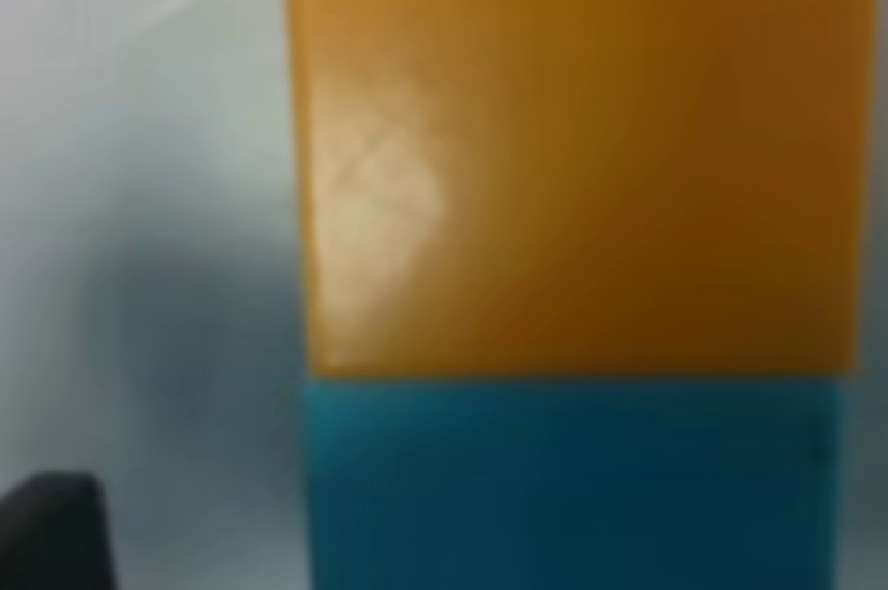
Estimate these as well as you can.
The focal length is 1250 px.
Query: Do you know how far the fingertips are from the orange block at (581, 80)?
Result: about 47 mm
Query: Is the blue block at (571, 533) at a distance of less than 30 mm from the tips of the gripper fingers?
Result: yes
